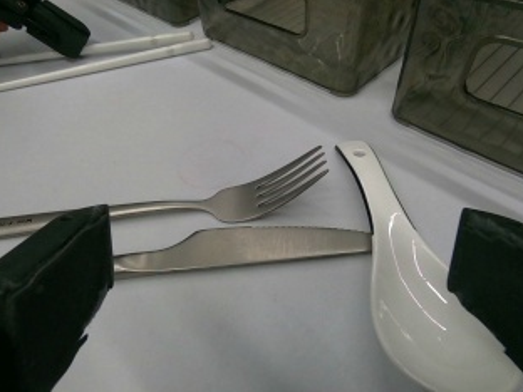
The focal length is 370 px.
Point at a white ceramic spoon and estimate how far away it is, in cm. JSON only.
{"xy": [440, 344], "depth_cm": 12.2}
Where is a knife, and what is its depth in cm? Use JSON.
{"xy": [227, 247], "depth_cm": 16.8}
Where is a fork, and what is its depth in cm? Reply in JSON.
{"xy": [242, 203], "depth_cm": 18.3}
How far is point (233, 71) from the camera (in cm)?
26.5
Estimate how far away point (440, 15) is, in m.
0.163
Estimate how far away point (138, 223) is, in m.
0.185
